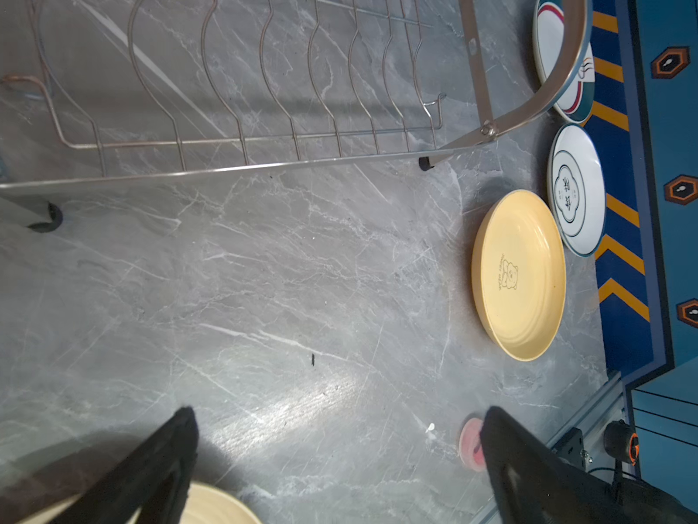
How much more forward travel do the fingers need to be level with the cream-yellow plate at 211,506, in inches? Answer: 1.6 inches
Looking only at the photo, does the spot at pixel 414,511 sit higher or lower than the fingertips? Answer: Lower
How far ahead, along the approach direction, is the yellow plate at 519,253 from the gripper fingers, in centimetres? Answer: 30.5 centimetres
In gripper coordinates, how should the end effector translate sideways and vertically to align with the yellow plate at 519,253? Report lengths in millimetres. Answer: Right by 254 millimetres, down by 92 millimetres
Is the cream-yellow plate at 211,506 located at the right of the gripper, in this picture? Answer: No
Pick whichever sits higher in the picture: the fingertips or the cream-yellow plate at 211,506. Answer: The fingertips
